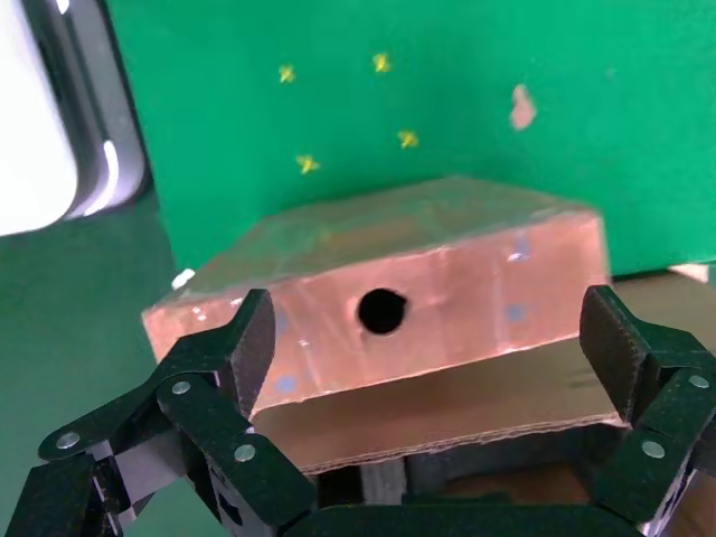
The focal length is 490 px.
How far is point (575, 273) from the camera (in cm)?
18.4
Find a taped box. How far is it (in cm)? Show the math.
Location: (425, 276)
Endpoints: (150, 338), (602, 237)
Apparent size = √((602 - 150)² + (338 - 237)²) = 463 px
Physical size ≈ 17.3 cm
Distance = focal length × physical size / apparent size = 490 × 17.3 / 463 = 18.3 cm
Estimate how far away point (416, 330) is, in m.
0.187
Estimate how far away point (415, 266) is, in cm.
18.1
